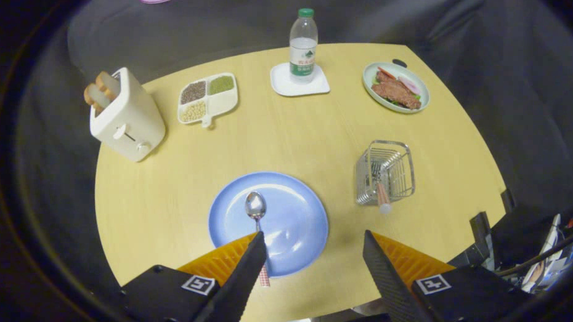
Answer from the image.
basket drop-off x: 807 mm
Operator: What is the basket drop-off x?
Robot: The basket drop-off x is 807 mm.
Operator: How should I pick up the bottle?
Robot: Upright, gripping its sides gently.
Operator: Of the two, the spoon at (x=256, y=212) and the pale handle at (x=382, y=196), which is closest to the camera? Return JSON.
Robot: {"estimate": "pale handle"}
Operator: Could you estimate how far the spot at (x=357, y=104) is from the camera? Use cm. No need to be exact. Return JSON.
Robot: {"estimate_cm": 46}
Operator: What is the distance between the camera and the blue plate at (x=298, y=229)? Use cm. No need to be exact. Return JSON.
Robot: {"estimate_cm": 33}
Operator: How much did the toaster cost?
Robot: I can't tell its price from the photo.
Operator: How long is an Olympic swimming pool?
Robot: An Olympic swimming pool is 50 metres long.
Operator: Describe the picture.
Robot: A gripper reaches over a light wooden table holding a blue plate with a spoon, a white toaster with bread, a divided dish, a bottle, a wire basket and a plate of food.
